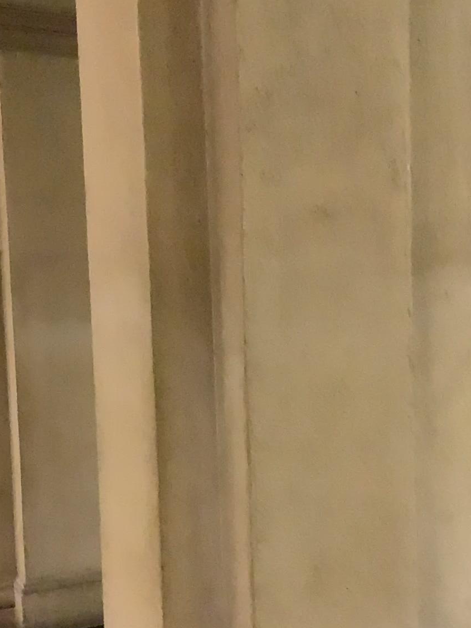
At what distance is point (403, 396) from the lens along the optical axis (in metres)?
2.49

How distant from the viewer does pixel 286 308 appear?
231 cm

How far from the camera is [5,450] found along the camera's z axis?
4.67 m

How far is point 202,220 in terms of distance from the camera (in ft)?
7.92

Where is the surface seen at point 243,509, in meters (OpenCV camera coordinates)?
(0.02, 0.50, 2.23)

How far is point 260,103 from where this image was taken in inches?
89.7

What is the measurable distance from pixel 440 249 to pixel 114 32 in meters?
1.10

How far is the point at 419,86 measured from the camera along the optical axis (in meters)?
2.59

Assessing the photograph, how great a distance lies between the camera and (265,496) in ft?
7.41

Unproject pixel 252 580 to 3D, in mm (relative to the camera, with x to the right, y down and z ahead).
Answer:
(44, 684, 2244)

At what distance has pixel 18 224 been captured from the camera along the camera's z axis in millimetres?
4651

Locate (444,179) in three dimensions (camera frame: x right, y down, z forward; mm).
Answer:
(617, -397, 2651)

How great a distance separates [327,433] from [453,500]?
574 mm

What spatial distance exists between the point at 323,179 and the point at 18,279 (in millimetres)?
2663

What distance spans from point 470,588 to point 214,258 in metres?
1.30

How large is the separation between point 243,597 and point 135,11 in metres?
1.53

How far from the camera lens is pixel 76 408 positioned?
476 cm
